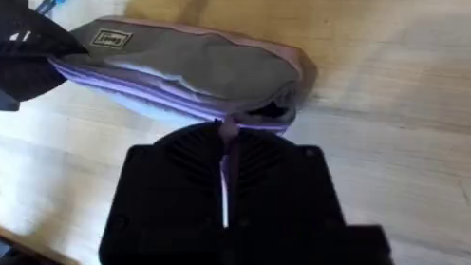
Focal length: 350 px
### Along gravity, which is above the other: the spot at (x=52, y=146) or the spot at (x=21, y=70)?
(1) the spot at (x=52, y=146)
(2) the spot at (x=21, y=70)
(2) the spot at (x=21, y=70)

